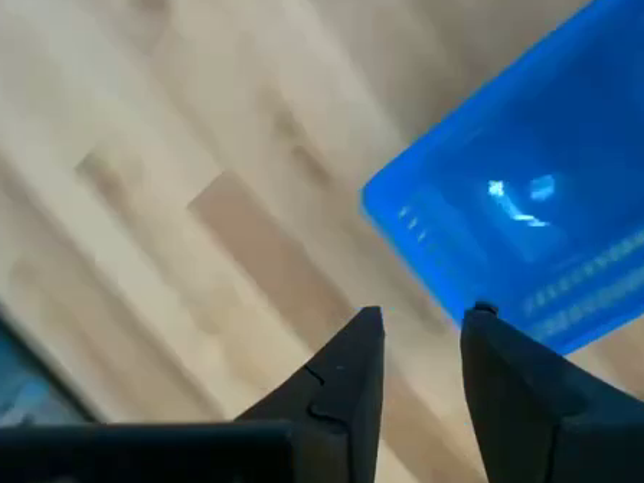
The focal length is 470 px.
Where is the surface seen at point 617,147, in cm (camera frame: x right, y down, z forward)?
(14.6, -4.7, 21.5)

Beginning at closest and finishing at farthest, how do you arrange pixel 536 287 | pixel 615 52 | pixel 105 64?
pixel 615 52, pixel 536 287, pixel 105 64

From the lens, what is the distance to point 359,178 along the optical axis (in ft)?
0.854

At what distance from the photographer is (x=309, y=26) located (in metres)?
0.244

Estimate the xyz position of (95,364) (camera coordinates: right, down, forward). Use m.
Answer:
(-0.161, 0.088, 0.357)

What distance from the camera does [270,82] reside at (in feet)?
0.849

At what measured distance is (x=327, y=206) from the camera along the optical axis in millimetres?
271

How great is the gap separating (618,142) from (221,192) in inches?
8.60

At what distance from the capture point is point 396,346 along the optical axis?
0.285 meters

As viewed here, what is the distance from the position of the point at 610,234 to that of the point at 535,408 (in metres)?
0.206

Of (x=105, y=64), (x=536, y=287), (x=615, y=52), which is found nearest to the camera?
(x=615, y=52)

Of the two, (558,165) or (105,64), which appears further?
(105,64)

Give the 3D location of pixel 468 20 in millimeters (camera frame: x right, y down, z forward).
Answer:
(72, -107, 221)

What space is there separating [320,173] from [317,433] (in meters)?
0.232

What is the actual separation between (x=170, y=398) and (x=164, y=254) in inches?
4.37

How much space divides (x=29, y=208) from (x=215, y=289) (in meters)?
0.136

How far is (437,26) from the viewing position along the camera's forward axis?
22.6 centimetres

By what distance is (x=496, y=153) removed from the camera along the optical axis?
0.234 m

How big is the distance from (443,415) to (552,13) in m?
0.236

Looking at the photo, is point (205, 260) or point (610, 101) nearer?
point (610, 101)

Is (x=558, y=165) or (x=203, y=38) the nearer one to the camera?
(x=558, y=165)

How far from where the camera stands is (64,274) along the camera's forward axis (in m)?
0.340

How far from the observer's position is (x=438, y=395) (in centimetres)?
28.8
